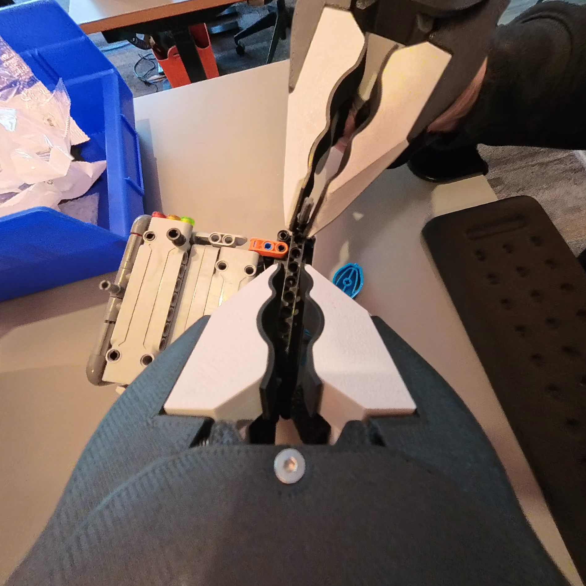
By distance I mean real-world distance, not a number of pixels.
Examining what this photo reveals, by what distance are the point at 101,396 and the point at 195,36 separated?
2.001m

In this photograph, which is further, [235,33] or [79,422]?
[235,33]

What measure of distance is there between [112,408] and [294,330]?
8.2cm

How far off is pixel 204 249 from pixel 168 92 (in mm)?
298

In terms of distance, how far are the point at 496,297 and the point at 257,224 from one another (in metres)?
0.214

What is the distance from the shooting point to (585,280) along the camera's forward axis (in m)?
0.192

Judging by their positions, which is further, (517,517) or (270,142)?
(270,142)

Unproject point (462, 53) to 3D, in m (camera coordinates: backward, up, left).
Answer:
(-0.112, 0.107, -0.076)

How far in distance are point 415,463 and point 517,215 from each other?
253 millimetres

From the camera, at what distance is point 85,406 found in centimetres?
20.8

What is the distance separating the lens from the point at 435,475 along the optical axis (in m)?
0.048

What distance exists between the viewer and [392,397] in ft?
0.217

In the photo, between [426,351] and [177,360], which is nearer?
[177,360]

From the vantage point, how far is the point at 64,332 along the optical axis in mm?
228

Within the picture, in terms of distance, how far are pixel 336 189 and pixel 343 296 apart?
0.055 m

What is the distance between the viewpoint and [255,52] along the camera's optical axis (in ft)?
5.697

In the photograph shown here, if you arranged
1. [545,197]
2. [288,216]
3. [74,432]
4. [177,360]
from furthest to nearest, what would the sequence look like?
1. [545,197]
2. [74,432]
3. [288,216]
4. [177,360]

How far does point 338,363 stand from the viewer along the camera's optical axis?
0.248ft

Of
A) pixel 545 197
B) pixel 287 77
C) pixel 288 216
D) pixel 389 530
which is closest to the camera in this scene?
pixel 389 530

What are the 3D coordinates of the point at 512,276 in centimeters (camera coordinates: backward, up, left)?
(-19.8, 1.4, -17.3)

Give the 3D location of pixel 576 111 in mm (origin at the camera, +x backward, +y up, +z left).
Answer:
(-201, 145, -227)

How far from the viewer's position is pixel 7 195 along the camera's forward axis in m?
0.172

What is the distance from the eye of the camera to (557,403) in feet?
0.561
